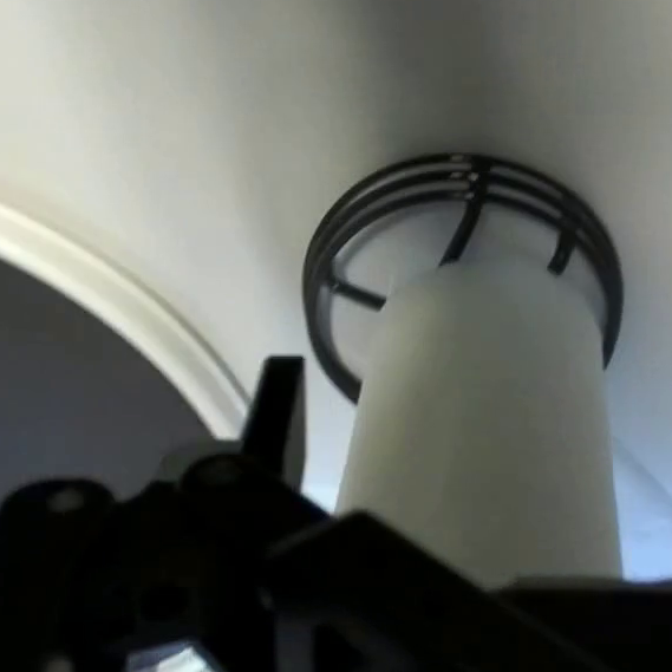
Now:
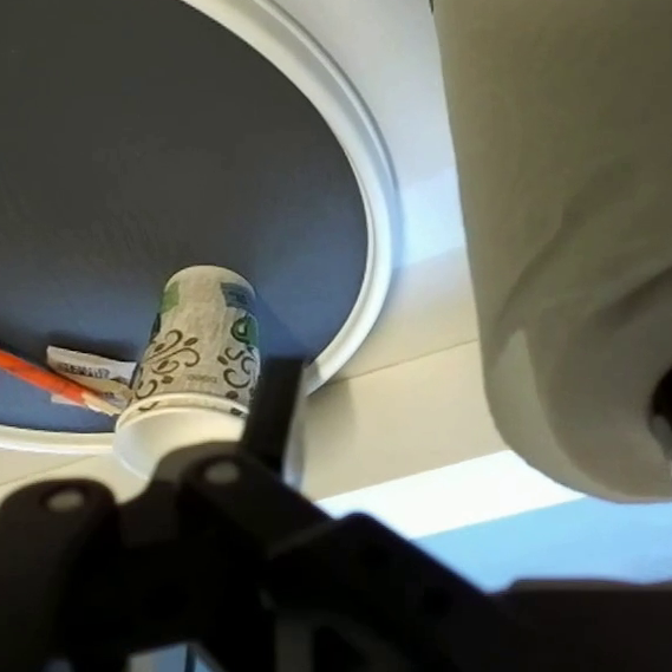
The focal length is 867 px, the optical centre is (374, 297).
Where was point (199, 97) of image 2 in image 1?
[134, 421]
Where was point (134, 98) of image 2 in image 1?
[76, 404]
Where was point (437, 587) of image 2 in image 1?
on the gripper
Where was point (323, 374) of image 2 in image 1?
out of view
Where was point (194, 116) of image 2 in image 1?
[124, 433]
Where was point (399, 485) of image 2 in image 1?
out of view
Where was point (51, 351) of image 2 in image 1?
out of view
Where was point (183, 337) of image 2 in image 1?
hidden
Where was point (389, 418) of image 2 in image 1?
out of view
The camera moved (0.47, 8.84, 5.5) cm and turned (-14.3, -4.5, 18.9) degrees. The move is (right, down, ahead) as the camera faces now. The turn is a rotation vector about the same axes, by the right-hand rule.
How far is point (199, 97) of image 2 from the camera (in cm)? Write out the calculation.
Match in image 1: (134, 421)
Lens distortion: small
Corrected for the turn = (134, 421) rotated by (14.3, 4.5, -18.9) degrees = (224, 265)
Parallax in y = 265 − 97 = 168 px
Pixels from centre = 265 − 297 = -32 px
Depth = (focal length × move down − pixels from centre × move ahead) / parallax = (867 × 8.84 − (-32) × 5.5) / 168 = (7664.28 − (-176)) / 168 = 7840.28 / 168 = 46.7 cm
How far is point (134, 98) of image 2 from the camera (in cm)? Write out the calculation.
Match in image 1: (76, 404)
Lens distortion: small
Corrected for the turn = (76, 404) rotated by (14.3, 4.5, -18.9) degrees = (166, 267)
Parallax in y = 267 − 98 = 169 px
Pixels from centre = 267 − 297 = -30 px
Depth = (focal length × move down − pixels from centre × move ahead) / parallax = (867 × 8.84 − (-30) × 5.5) / 169 = (7664.28 − (-165)) / 169 = 7829.28 / 169 = 46.3 cm
